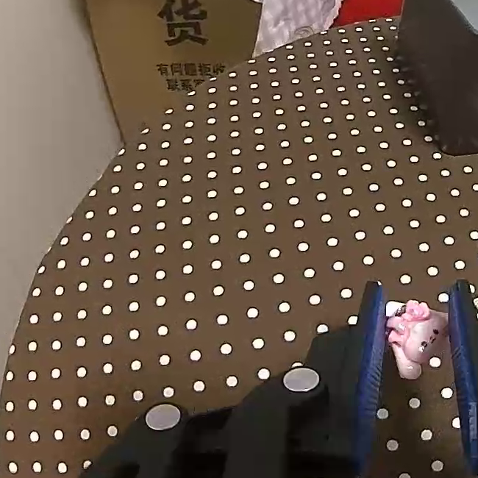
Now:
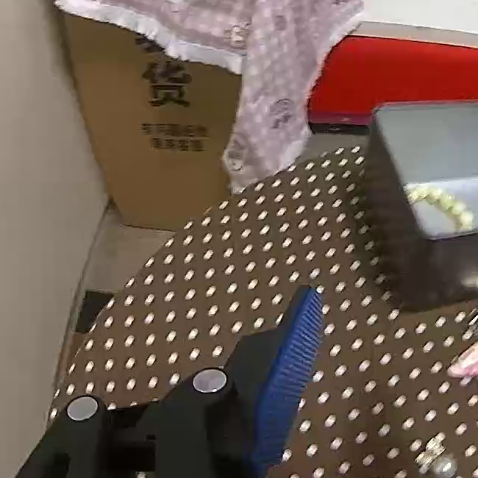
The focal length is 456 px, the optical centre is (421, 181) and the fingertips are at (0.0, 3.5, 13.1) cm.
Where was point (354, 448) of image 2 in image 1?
[401, 289]
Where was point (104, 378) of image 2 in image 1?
[104, 228]
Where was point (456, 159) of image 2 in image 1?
out of view
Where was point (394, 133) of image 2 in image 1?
out of view
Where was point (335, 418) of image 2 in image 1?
[376, 256]
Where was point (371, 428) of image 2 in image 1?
[418, 267]
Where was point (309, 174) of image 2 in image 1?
[340, 38]
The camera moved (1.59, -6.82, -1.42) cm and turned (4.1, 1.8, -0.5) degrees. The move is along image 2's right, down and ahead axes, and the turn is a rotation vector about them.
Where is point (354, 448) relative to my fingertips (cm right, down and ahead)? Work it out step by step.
Same point in image 1: (401, 289)
Lens distortion: too large to triangulate
Depth ~ 18.0 cm
Right of the camera ~ -3.0 cm
Down from the camera ~ 12.1 cm
Offset = (right, down, depth) - fingertips = (-3.0, 12.1, 18.0) - (0.0, 3.5, 13.1) = (-3.0, 8.6, 4.9) cm
Between the fingers? no
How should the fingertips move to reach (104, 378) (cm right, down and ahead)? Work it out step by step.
Same point in image 1: (104, 228)
Lens distortion: too large to triangulate
Depth ~ 16.9 cm
Right of the camera ~ -15.7 cm
Down from the camera ~ 9.7 cm
Offset = (right, down, depth) - fingertips = (-15.7, 9.7, 16.9) - (0.0, 3.5, 13.1) = (-15.7, 6.2, 3.8) cm
Between the fingers? no
